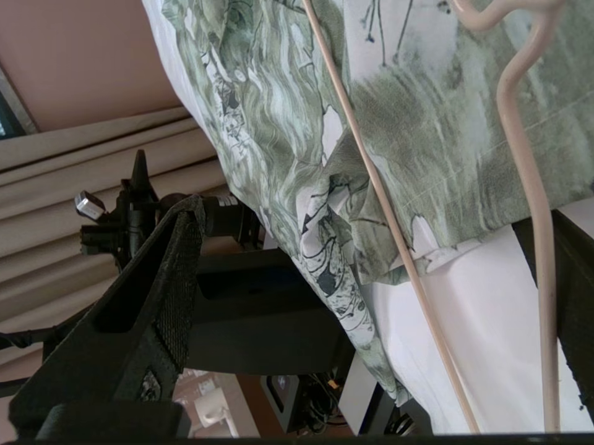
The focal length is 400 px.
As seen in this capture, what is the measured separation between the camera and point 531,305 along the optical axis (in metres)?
0.136

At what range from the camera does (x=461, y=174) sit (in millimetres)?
136

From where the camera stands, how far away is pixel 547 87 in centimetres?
9.8

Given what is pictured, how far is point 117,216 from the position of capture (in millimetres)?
652

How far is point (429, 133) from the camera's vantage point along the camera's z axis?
0.145 meters

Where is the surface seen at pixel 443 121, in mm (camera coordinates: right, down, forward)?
(52, -36, 137)

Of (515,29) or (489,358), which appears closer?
(515,29)

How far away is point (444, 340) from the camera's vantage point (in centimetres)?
19.5

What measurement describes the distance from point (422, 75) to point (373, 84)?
2.6 centimetres

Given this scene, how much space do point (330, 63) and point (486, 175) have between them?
3.83 inches

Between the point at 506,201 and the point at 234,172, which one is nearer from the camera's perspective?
the point at 506,201

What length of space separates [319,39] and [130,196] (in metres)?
0.555

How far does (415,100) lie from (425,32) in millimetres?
24

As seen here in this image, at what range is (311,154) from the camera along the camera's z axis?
10.46 inches

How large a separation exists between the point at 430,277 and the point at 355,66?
100 millimetres

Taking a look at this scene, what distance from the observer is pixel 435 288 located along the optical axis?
0.184 m

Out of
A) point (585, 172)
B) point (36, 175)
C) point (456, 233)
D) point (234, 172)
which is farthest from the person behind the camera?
point (36, 175)

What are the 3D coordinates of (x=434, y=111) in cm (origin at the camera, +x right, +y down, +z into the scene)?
(4.9, -4.0, 13.9)

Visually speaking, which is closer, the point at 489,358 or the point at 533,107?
the point at 533,107

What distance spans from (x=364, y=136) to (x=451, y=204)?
5.6 cm

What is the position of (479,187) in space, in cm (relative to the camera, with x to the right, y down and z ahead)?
(6.1, -1.2, 12.9)

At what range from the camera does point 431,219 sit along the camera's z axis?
0.159m

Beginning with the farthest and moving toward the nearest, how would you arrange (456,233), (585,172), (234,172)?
1. (234,172)
2. (456,233)
3. (585,172)
